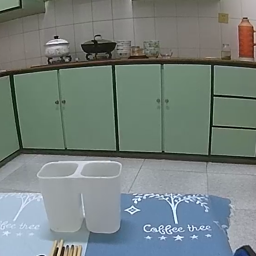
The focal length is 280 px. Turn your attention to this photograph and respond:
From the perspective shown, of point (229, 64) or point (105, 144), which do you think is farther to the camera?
point (105, 144)

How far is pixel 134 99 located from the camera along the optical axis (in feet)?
7.04

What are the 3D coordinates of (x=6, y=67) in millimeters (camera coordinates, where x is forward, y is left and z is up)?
(2883, 1322, 707)

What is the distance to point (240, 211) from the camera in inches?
57.20

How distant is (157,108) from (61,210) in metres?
1.69

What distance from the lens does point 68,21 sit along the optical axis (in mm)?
2619

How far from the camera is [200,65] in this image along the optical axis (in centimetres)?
196.3

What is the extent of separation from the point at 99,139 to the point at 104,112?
9.14 inches

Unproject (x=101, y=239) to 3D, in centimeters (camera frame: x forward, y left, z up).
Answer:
(49.1, 4.9, -20.4)

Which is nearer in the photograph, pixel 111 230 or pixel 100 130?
pixel 111 230

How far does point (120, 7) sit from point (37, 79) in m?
1.01

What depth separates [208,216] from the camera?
0.55 meters

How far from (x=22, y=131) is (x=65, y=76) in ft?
2.22

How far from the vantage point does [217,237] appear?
1.572 feet

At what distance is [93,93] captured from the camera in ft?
7.25

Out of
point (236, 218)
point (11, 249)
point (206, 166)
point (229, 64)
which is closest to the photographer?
point (11, 249)

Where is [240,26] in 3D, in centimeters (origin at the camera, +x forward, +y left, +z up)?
(197.3, -86.8, 80.6)

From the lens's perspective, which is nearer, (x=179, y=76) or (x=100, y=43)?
(x=179, y=76)

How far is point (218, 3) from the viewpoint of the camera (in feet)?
7.50

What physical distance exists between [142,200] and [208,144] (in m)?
1.59

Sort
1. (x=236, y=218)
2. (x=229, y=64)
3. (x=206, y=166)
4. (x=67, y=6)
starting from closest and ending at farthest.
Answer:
(x=236, y=218) → (x=229, y=64) → (x=206, y=166) → (x=67, y=6)

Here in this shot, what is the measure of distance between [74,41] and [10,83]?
746 mm

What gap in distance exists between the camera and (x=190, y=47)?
96.28 inches
